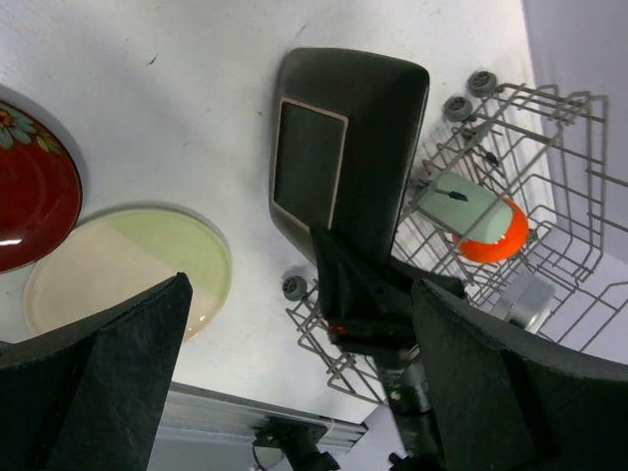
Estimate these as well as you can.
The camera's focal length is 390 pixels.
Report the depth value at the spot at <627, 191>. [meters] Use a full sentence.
In this image, the depth of the spot at <627, 191> is roughly 0.663 m.
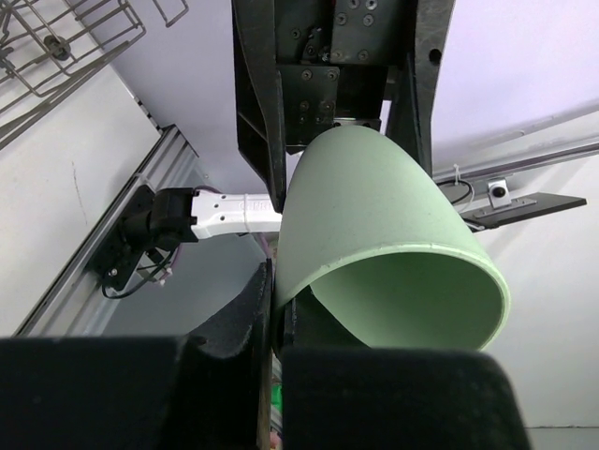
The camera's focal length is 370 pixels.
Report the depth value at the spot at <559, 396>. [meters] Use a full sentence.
In this image, the depth of the spot at <559, 396> is roughly 1.692 m.
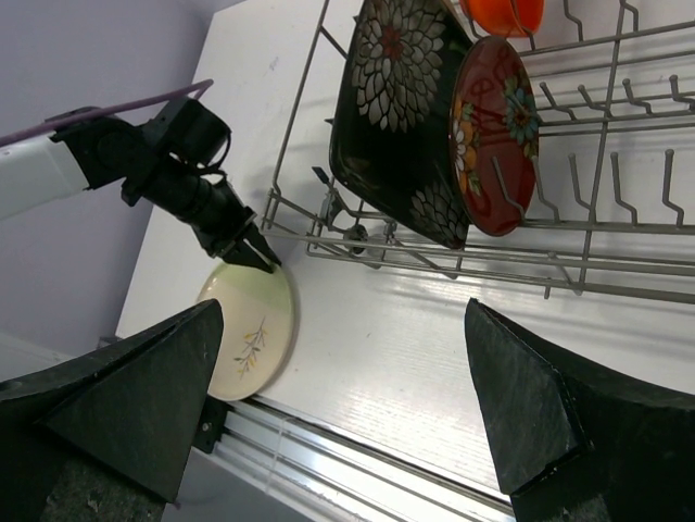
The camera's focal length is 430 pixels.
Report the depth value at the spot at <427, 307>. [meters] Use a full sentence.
In this image, the depth of the spot at <427, 307> is roughly 0.464 m.
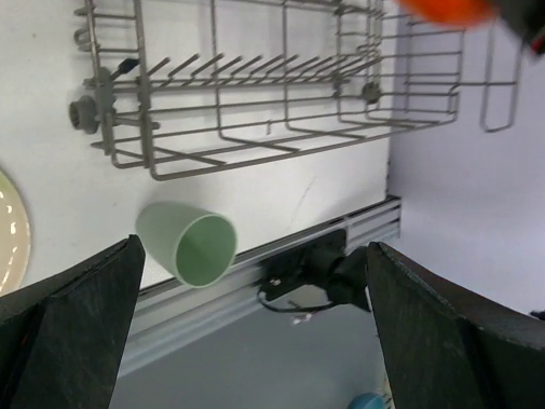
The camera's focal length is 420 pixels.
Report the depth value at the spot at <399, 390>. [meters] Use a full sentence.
In this image, the depth of the spot at <399, 390> is roughly 0.112 m.
